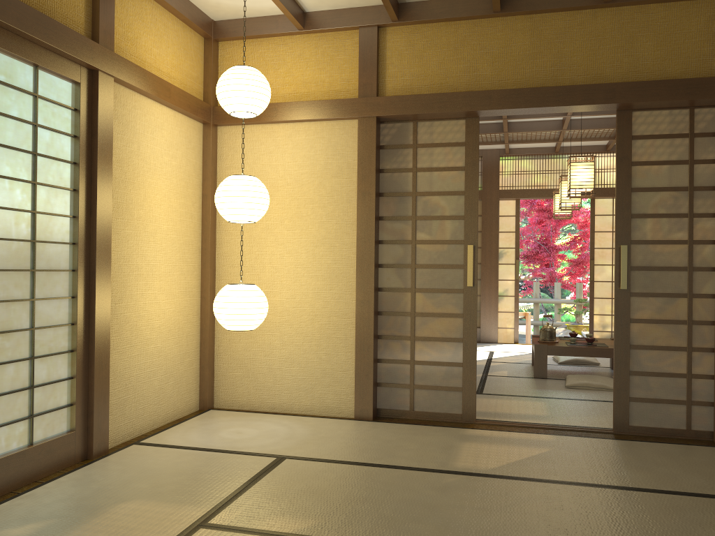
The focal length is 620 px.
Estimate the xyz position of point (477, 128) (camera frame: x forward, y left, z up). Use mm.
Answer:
(4520, -874, 1017)

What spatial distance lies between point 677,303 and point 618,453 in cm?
114

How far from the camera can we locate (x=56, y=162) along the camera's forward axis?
3.33 m

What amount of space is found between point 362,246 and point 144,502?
233 cm

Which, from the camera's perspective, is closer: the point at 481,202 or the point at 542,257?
the point at 481,202

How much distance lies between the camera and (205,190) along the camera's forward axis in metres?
4.82

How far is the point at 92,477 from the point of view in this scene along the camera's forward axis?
3.22 meters

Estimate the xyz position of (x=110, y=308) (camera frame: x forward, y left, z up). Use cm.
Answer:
(367, 146, -24)

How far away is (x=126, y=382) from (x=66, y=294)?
30.7 inches

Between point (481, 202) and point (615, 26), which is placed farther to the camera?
point (481, 202)

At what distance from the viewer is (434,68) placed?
4.48m

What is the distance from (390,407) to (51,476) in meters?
2.34

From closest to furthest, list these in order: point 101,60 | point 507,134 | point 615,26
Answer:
1. point 101,60
2. point 615,26
3. point 507,134

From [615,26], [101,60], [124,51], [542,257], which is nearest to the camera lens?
[101,60]

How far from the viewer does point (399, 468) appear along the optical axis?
3.41 metres

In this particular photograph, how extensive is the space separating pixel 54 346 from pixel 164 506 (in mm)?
1118

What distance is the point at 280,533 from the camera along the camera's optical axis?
101 inches

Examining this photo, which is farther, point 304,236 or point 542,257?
point 542,257

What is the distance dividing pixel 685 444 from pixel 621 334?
79cm

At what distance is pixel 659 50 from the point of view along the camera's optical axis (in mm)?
4112

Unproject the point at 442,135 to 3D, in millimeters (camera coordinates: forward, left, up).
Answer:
(4596, -630, 982)

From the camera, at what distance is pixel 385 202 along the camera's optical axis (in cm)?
470

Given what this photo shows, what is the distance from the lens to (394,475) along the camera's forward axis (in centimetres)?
330
